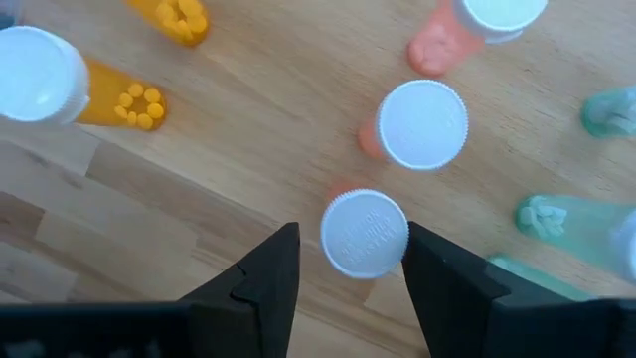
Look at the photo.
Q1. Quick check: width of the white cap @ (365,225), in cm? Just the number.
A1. 2.5

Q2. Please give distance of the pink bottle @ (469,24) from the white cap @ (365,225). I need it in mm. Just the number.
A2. 65

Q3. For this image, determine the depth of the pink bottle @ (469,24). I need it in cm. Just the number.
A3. 9.3

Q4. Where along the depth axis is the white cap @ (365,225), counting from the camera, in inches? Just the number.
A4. 3.6

